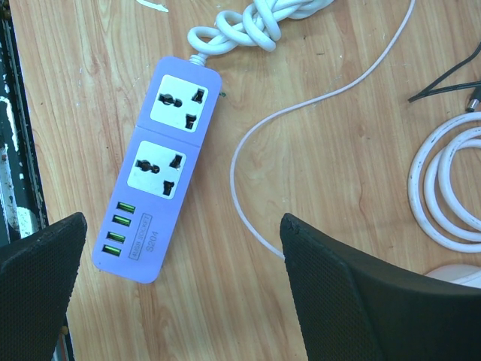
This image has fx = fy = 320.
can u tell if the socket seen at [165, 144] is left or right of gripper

left

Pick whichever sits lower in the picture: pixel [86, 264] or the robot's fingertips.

pixel [86, 264]

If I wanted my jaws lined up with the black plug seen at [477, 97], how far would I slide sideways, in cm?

23.8 right

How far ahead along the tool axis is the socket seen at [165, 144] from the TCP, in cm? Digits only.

8.4

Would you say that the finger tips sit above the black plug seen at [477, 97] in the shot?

no

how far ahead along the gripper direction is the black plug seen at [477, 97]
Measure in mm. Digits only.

140

